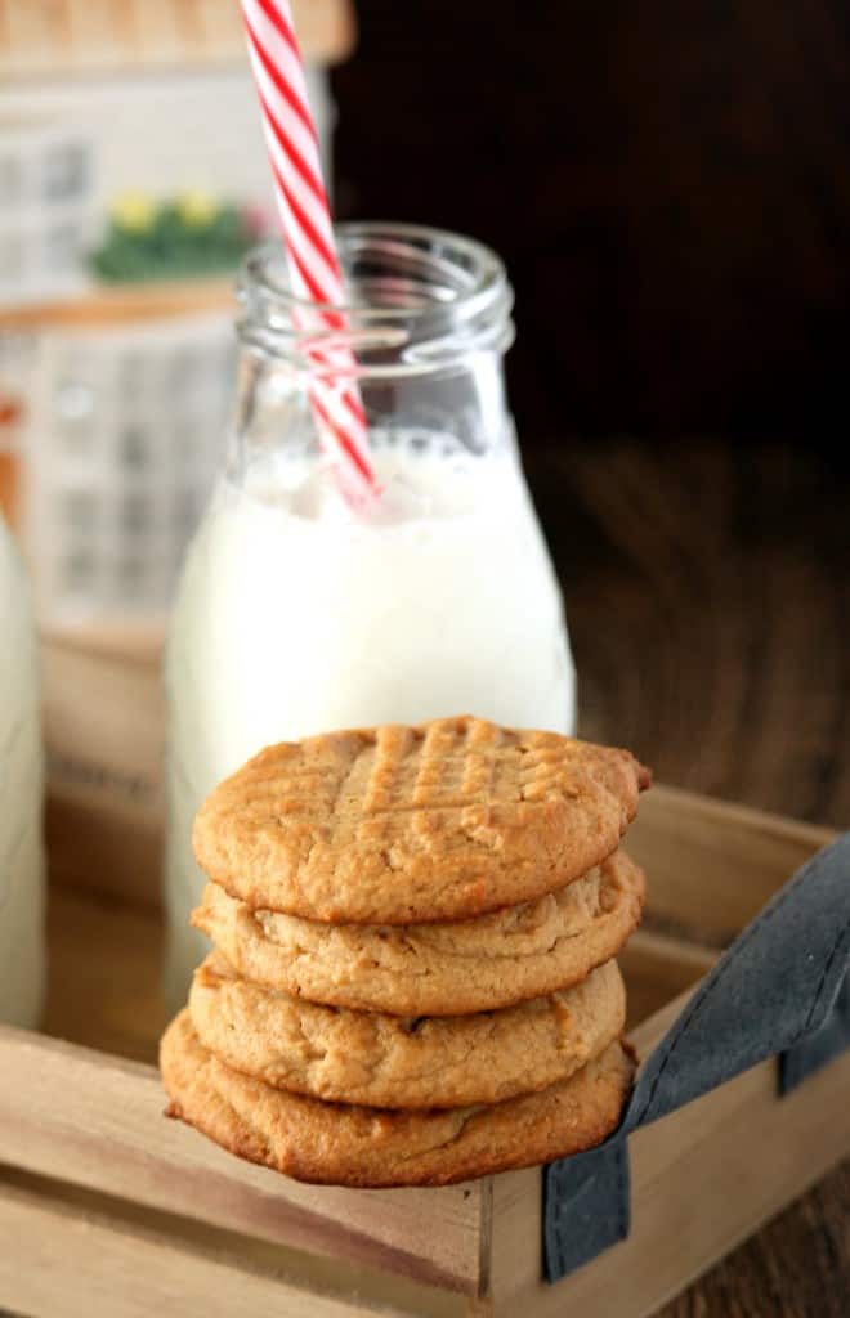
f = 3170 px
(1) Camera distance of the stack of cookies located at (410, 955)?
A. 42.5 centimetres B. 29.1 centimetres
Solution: A
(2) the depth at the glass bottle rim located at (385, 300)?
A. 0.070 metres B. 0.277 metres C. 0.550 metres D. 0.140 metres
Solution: C
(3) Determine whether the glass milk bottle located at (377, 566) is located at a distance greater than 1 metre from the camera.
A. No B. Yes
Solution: A
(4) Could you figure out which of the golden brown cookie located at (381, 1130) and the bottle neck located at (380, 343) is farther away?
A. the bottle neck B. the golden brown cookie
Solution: A
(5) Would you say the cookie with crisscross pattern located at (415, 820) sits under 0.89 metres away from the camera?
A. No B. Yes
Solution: B
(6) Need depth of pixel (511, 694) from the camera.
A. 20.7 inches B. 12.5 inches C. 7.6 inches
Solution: A
